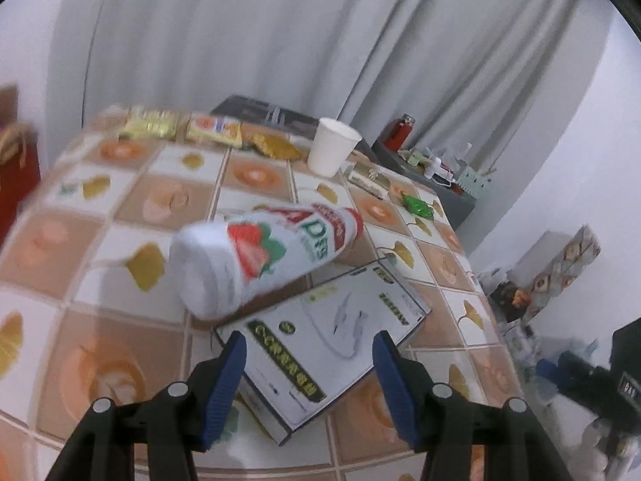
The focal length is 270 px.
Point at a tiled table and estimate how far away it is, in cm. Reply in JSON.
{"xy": [107, 364], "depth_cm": 13.4}
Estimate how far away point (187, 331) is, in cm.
17.7
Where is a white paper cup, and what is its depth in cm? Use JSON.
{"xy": [332, 145], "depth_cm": 38.8}
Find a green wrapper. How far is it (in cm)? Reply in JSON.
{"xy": [416, 205], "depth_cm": 47.8}
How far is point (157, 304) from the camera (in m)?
0.180
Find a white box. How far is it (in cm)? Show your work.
Location: (323, 341)
Endpoints: (290, 297), (358, 382)
Apparent size = sqrt((358 - 290)^2 + (382 - 297)^2) = 109 px
Real size ≈ 7.7 cm
Depth = focal length * real size / apparent size = 270 * 7.7 / 109 = 19.1 cm
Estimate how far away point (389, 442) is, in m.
0.173
